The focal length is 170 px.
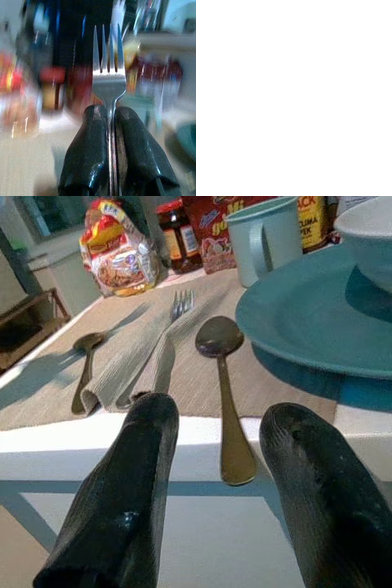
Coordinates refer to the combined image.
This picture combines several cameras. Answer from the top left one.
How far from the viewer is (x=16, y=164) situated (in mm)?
256

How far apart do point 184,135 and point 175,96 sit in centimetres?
19.1

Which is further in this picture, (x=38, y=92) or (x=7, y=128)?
(x=38, y=92)

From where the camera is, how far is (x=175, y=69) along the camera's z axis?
0.47 meters

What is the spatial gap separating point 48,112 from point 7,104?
117mm

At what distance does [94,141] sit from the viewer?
0.07m

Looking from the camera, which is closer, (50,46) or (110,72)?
(110,72)

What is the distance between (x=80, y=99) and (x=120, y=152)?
1.018 feet

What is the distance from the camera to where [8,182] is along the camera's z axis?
0.23 m

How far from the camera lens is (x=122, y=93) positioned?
0.11m

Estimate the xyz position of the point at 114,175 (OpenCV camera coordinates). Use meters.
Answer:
(0.007, 0.032, 0.069)

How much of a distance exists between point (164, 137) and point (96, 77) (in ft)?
0.99

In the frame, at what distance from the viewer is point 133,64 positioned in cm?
48.2

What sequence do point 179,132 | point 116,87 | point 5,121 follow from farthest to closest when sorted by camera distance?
1. point 179,132
2. point 5,121
3. point 116,87

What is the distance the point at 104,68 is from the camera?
0.13m

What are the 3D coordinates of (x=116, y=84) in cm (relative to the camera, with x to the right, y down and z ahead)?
(1.3, -1.0, 11.8)

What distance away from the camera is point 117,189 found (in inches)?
2.65

